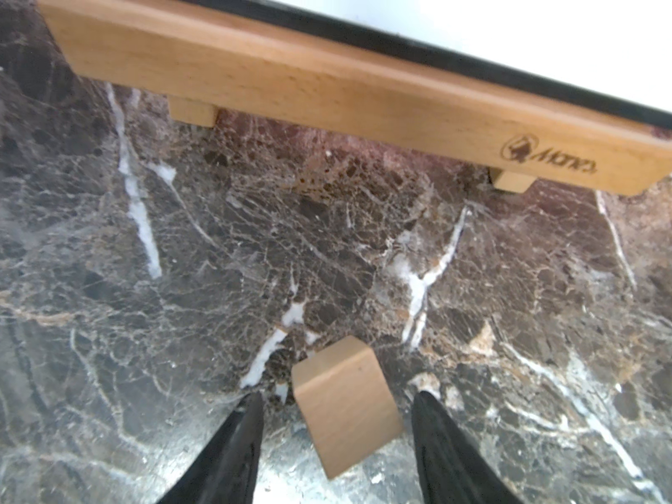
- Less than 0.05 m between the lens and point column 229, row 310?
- Nope.
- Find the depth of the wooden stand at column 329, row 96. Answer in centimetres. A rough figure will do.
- I'd say 8 cm.
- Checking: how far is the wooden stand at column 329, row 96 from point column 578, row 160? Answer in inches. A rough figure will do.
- Straight line: 3 in.
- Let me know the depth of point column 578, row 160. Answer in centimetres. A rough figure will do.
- It's 9 cm away.
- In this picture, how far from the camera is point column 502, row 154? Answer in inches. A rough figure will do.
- 4 in or so.
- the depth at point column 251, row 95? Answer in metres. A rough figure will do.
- The camera is 0.08 m from point column 251, row 95.
